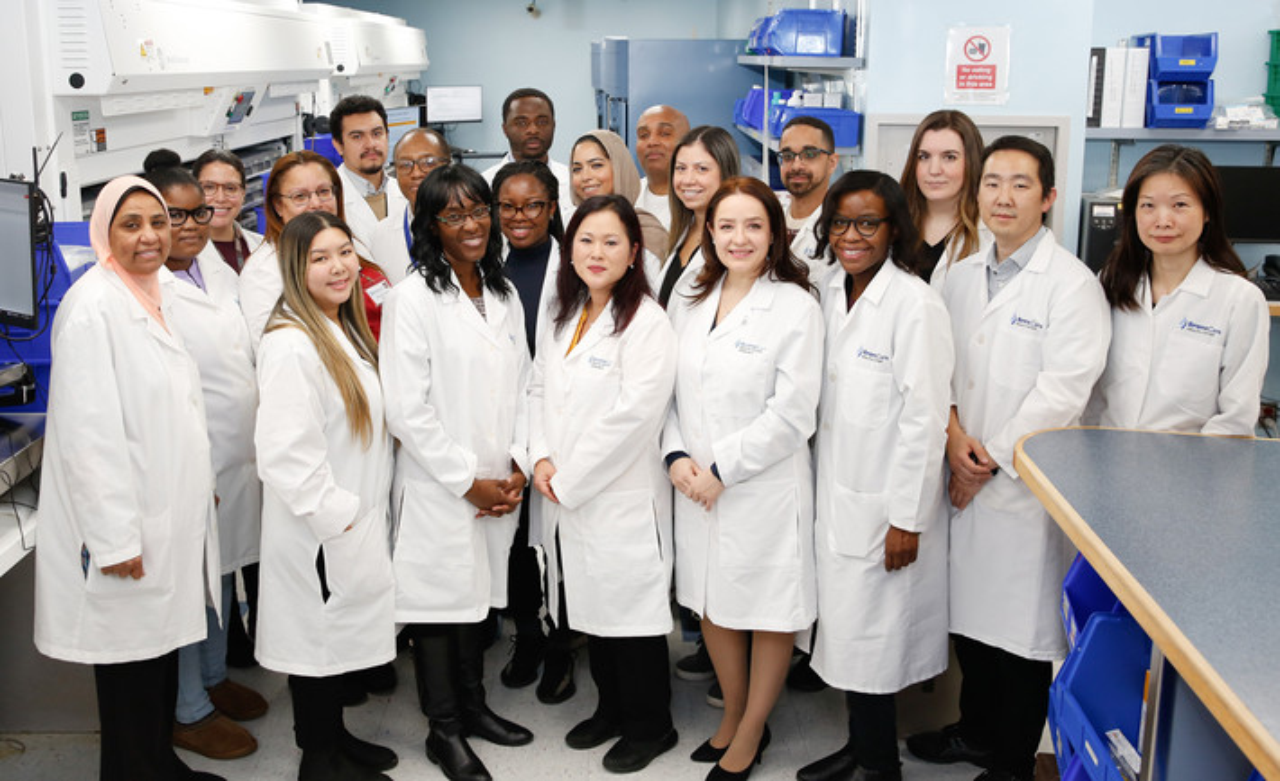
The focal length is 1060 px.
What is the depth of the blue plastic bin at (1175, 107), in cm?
433.6
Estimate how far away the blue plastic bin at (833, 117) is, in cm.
365.2
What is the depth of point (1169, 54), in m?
4.293
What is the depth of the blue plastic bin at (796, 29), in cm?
397.5
